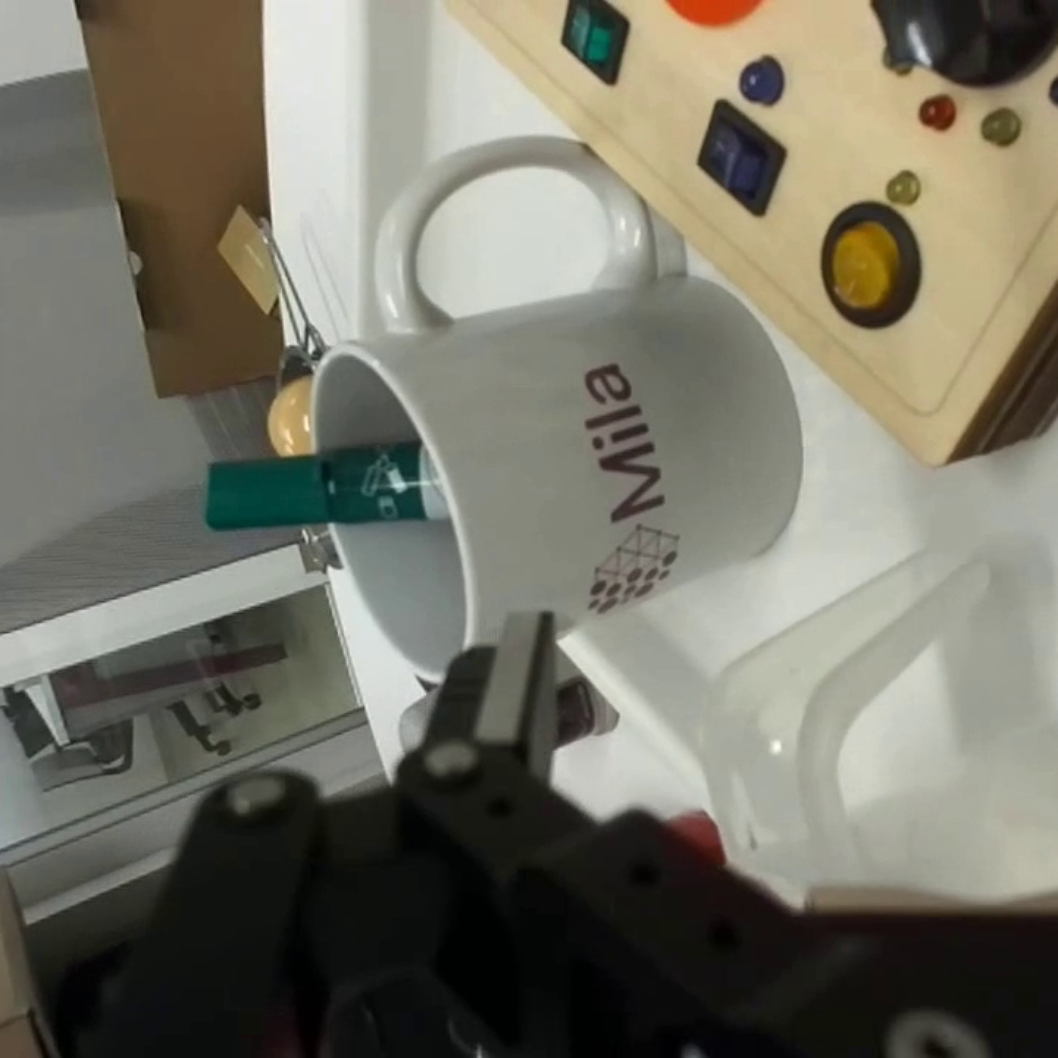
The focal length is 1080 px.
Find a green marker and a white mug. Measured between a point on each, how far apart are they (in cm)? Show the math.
Green marker: pixel (360, 482), depth ≈ 27.3 cm
White mug: pixel (595, 406), depth ≈ 24.6 cm
Gap in the image plane ≈ 6.3 cm
Depth gap = 27.3 − 24.6 = 2.7 cm
Distance = √(gap in the image plane² + depth gap²) = √(6.3² + 2.7²) = 6.9 cm
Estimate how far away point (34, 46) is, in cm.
104.6
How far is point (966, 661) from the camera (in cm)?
24.8
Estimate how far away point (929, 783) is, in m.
0.265
